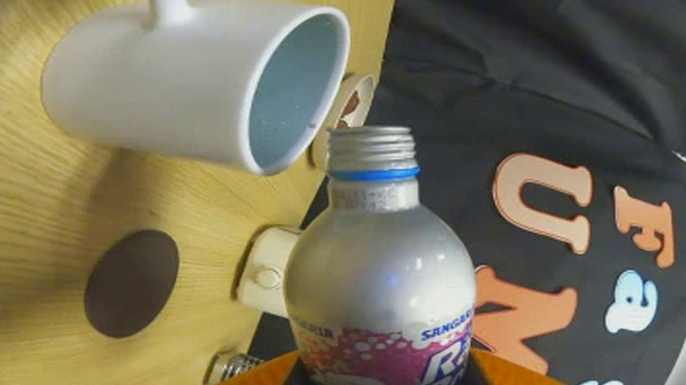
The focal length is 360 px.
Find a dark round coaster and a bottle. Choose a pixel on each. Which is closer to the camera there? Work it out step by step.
Dark round coaster: at (133, 276), depth ≈ 21.5 cm
Bottle: at (380, 268), depth ≈ 9.7 cm
Compare the depths: 9.7 < 21.5
Closer to the camera: bottle
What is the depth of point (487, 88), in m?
0.82
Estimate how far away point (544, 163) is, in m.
0.83
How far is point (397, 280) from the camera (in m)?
0.10
